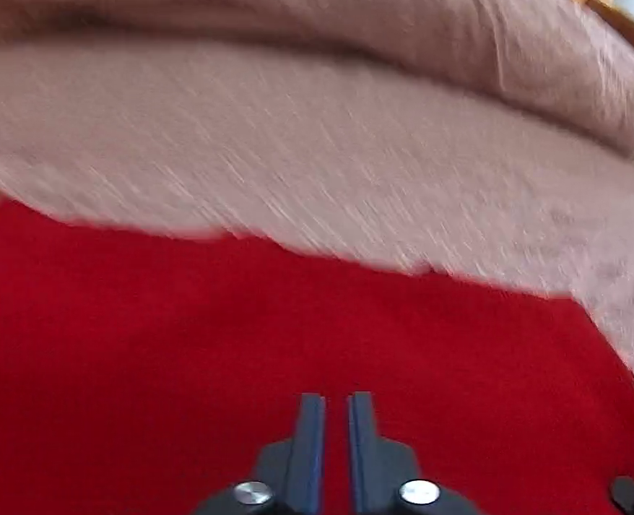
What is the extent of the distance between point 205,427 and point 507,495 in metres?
0.155

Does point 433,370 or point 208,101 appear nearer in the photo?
point 433,370

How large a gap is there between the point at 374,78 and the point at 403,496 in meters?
0.500

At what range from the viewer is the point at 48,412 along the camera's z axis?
161mm

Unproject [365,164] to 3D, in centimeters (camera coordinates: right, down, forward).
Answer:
(4.2, -8.1, 37.6)

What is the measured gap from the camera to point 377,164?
0.381 m

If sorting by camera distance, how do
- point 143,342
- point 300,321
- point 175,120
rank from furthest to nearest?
point 175,120
point 300,321
point 143,342

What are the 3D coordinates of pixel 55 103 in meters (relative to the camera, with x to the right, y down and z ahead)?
(-0.220, -0.133, 0.311)

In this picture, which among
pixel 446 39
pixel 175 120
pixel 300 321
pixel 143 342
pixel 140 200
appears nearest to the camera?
pixel 143 342

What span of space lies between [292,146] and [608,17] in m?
1.967

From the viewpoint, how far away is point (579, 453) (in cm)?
21.5

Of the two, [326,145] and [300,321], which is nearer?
[300,321]

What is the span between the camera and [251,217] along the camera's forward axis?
29.3 centimetres

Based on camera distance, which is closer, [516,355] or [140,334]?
[140,334]

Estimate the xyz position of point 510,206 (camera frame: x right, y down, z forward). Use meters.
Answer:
(0.193, -0.054, 0.412)

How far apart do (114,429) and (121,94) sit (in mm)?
291

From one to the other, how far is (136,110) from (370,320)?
25.7 cm

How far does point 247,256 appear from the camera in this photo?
25.6 centimetres

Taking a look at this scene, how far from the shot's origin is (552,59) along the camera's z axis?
565 mm

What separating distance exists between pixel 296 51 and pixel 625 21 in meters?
1.837

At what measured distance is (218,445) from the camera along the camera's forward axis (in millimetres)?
175

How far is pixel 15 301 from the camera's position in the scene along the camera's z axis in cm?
18.8

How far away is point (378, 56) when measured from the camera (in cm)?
54.1
